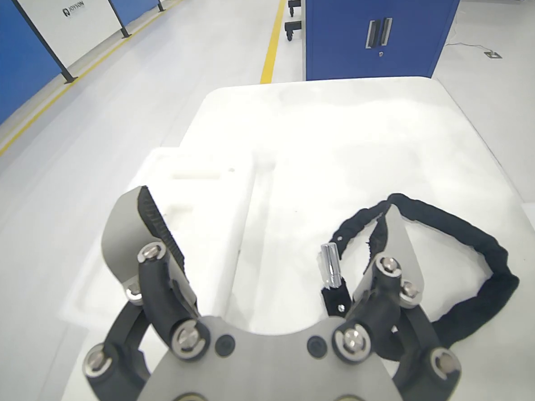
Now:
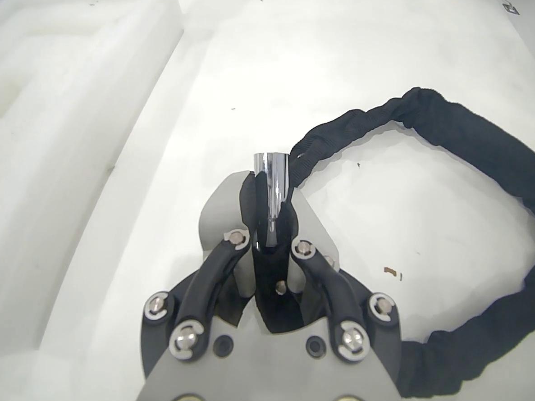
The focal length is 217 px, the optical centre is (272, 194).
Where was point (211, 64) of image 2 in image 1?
[277, 185]
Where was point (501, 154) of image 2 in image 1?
[449, 223]
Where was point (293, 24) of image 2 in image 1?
[319, 152]
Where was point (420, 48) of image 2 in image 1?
[398, 157]
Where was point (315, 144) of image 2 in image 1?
[346, 232]
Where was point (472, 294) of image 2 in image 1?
[444, 304]
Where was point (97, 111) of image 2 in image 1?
[235, 225]
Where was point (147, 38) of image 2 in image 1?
[247, 179]
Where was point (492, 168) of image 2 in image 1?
[448, 231]
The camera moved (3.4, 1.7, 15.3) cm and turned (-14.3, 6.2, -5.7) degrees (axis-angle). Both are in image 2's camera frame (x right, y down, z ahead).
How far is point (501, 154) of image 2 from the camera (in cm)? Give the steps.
Same point in image 1: (449, 223)
Lens distortion: too large to triangulate
Estimated depth ~ 14.2 cm
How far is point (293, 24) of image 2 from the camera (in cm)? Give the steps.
Same point in image 1: (319, 152)
Lens distortion: too large to triangulate
Estimated depth ~ 22.9 cm
